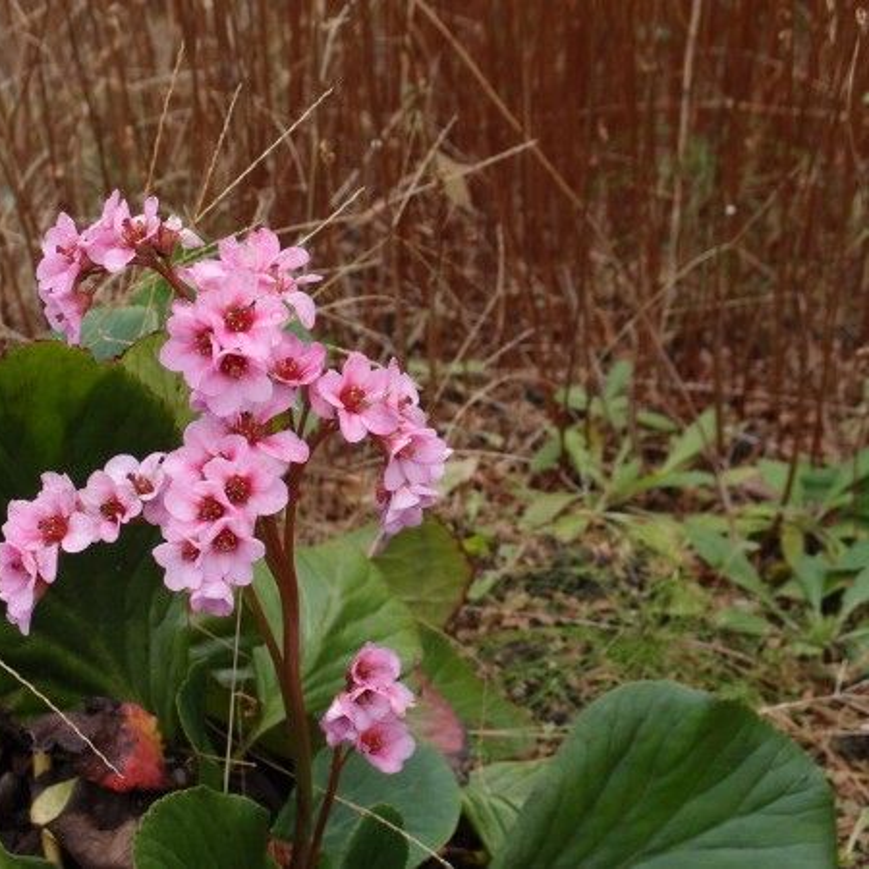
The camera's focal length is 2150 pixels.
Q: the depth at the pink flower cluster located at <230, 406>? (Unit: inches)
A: Close to 32.8 in.
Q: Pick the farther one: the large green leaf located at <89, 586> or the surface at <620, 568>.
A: That would be the surface at <620, 568>.
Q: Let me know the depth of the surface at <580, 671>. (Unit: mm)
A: Around 1364 mm.
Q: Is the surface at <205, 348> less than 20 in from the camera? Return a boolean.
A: false
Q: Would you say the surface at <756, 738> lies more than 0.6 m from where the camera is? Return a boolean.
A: true
